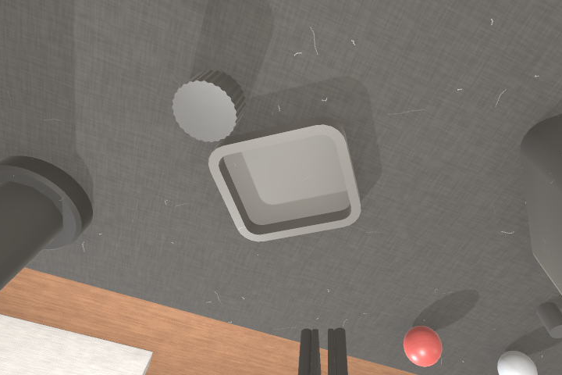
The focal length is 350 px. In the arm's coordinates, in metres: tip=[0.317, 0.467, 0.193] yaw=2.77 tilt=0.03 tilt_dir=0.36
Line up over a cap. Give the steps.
Cap: pixel (209, 105)
Where the gripper would land: (329, 131)
Error right in the picture: about -0.081 m
Error up in the picture: about 0.026 m
Picture right, in the arm's axes = (cos(yaw), sin(yaw)) = (cos(2.77), sin(2.77)) = (-0.932, 0.363)
Picture up, in the arm's axes = (-sin(yaw), cos(yaw)) = (-0.363, -0.932)
Move = error right * picture right + error up * picture up = -0.081 * (-0.932, 0.363) + 0.026 * (-0.363, -0.932) = (0.066, -0.054) m
Target = tip + move = (0.317, 0.467) + (0.066, -0.054) = (0.383, 0.413) m
Length of the move = sqrt(0.066^2 + (-0.054)^2) = 0.085 m
Lined up already (within 0.02 m)? 0.085 >= 0.02, so no
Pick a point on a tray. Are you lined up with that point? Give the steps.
Tray: pixel (287, 179)
Where the gripper would land: (329, 131)
Error right in the picture: about -0.038 m
Error up in the picture: about -0.049 m
Picture right, in the arm's axes = (cos(yaw), sin(yaw)) = (cos(2.77), sin(2.77)) = (-0.932, 0.363)
Picture up, in the arm's axes = (-sin(yaw), cos(yaw)) = (-0.363, -0.932)
Move = error right * picture right + error up * picture up = -0.038 * (-0.932, 0.363) + (-0.049) * (-0.363, -0.932) = (0.053, 0.032) m
Target = tip + move = (0.317, 0.467) + (0.053, 0.032) = (0.370, 0.499) m
Length of the move = sqrt(0.053^2 + 0.032^2) = 0.062 m
Lined up (within 0.02 m)? 0.062 >= 0.02, so no
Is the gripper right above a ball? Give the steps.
Ball: pixel (422, 346)
Where the gripper would land: (329, 131)
Error right in the picture: about 0.091 m
Error up in the picture: about -0.239 m
Picture right, in the arm's axes = (cos(yaw), sin(yaw)) = (cos(2.77), sin(2.77)) = (-0.932, 0.363)
Picture up, in the arm's axes = (-sin(yaw), cos(yaw)) = (-0.363, -0.932)
Move = error right * picture right + error up * picture up = 0.091 * (-0.932, 0.363) + (-0.239) * (-0.363, -0.932) = (0.002, 0.256) m
Target = tip + move = (0.317, 0.467) + (0.002, 0.256) = (0.319, 0.723) m
Length of the move = sqrt(0.002^2 + 0.256^2) = 0.256 m
Lined up (within 0.02 m)? 0.256 >= 0.02, so no
